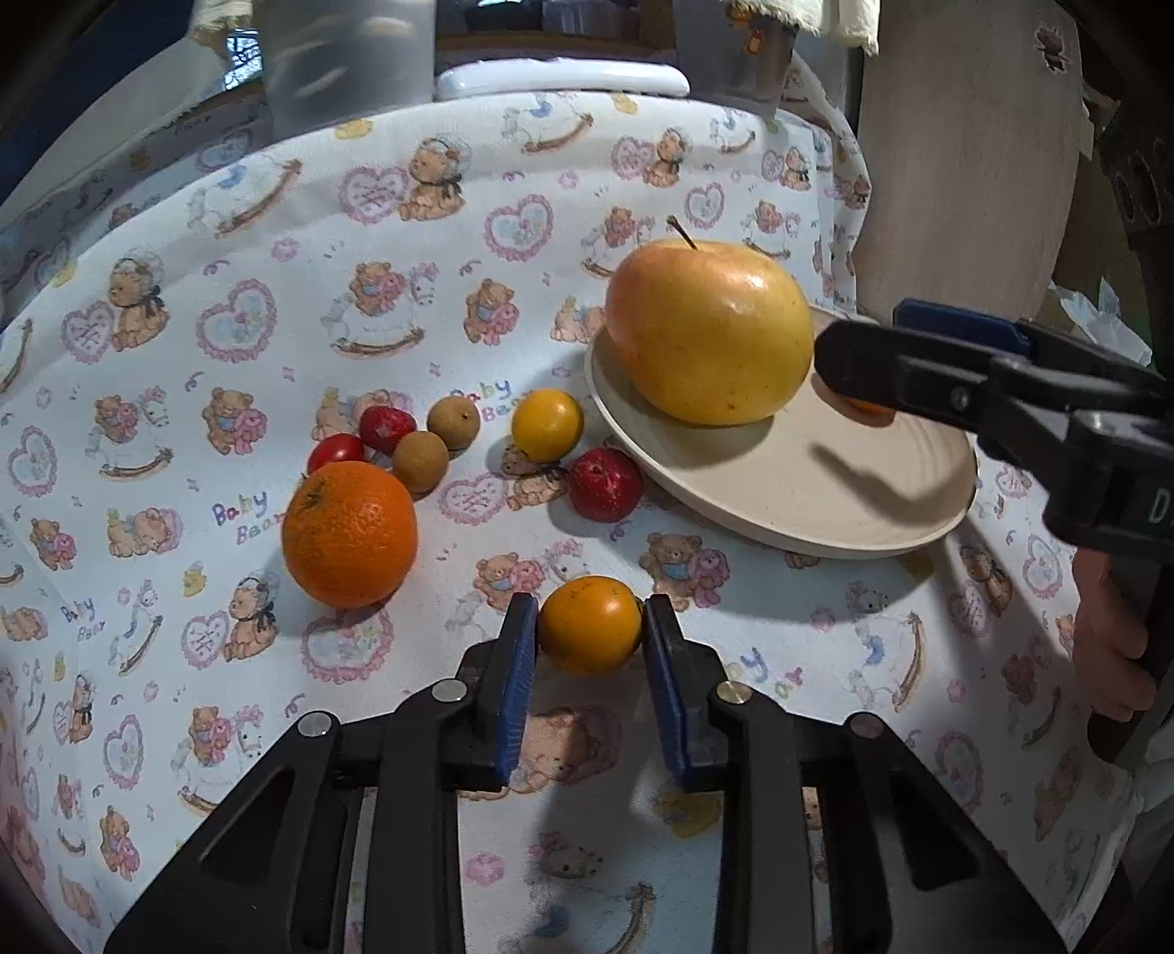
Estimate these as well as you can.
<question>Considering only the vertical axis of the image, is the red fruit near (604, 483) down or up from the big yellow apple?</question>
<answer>Down</answer>
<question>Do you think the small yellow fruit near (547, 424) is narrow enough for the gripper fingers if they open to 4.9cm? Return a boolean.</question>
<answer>True</answer>
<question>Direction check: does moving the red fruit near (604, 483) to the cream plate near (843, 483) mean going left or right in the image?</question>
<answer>Right</answer>
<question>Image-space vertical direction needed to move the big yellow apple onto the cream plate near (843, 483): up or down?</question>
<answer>Down</answer>
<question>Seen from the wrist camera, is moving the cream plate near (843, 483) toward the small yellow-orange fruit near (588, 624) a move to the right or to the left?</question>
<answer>Left</answer>
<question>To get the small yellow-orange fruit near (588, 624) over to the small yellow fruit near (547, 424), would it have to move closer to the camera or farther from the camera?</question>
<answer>Farther</answer>
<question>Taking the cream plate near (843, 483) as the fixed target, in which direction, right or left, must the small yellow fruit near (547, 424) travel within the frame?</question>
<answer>Right</answer>
